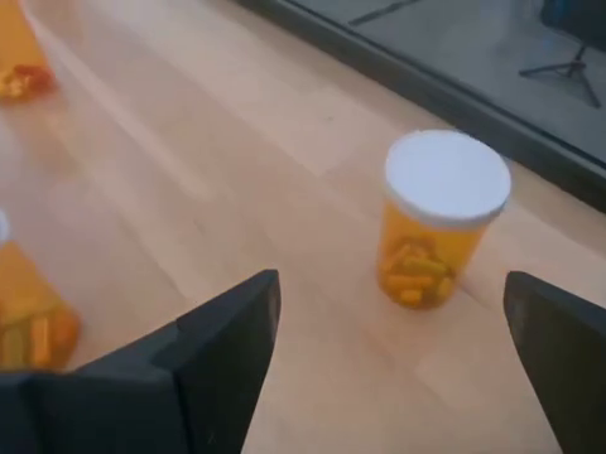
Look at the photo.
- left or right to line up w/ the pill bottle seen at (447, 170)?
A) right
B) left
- A)
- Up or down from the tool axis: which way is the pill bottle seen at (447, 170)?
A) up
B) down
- A)
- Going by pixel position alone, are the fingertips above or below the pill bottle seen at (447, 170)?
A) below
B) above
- A)
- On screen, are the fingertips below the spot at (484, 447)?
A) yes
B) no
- B)
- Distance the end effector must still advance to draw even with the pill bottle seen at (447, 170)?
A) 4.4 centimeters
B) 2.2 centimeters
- A)
